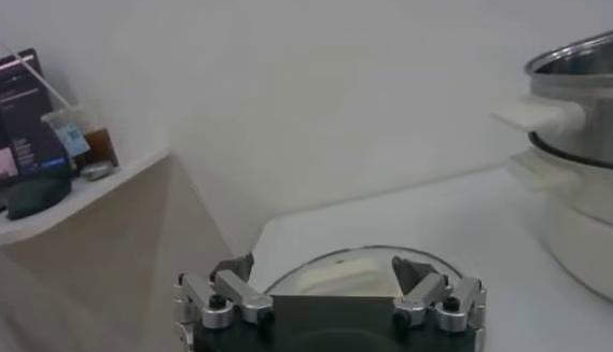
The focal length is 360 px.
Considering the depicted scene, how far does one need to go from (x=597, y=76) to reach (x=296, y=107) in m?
0.466

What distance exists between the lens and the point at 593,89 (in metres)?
0.260

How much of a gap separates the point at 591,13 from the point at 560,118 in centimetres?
41.8

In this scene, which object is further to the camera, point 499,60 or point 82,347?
point 82,347

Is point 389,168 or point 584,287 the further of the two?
point 389,168

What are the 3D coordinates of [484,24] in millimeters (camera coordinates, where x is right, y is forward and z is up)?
(291, 570, 248)

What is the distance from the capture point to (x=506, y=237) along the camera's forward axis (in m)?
0.450

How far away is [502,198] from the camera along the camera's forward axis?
538 mm

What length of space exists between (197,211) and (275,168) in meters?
0.202

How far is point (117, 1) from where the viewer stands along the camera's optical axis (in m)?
0.642

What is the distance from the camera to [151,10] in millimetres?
638

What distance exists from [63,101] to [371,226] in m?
0.573

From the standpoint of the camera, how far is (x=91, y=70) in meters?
0.692

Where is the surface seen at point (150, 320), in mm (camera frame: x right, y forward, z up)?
(-389, 880, -359)

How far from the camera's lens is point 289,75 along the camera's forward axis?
639 millimetres

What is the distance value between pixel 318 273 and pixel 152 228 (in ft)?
1.553

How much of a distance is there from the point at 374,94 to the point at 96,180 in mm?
491

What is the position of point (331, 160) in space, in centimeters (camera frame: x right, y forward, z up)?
(4.8, 67.7, 2.8)

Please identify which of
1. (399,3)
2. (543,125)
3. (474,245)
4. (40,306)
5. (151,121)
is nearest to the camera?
(543,125)

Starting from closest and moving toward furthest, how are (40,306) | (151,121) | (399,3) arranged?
(399,3), (151,121), (40,306)

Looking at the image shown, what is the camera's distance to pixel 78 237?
830 millimetres

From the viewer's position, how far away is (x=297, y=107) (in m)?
0.654

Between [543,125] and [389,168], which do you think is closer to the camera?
[543,125]
